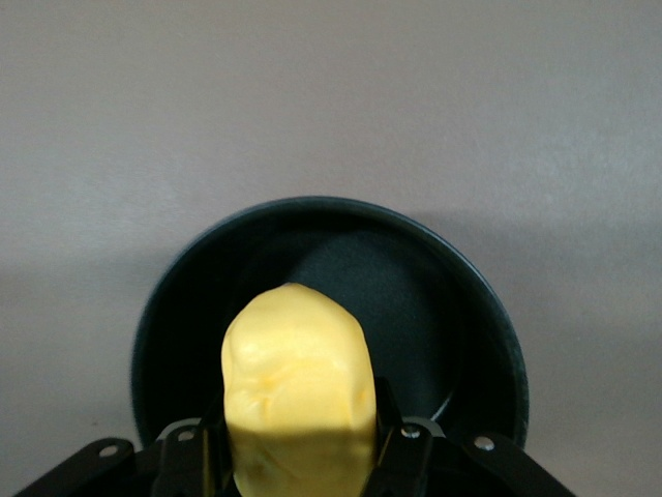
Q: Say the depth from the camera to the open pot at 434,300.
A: 0.228 m.
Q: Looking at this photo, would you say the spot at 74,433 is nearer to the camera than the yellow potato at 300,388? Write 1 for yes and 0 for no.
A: 0
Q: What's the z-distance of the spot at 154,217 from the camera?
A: 0.261 m.
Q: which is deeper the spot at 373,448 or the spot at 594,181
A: The spot at 594,181.
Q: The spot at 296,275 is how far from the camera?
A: 0.239 m.
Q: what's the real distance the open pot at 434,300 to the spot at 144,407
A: 0.156 m.
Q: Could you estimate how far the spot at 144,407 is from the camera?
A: 0.173 m.
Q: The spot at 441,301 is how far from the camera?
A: 0.227 m.
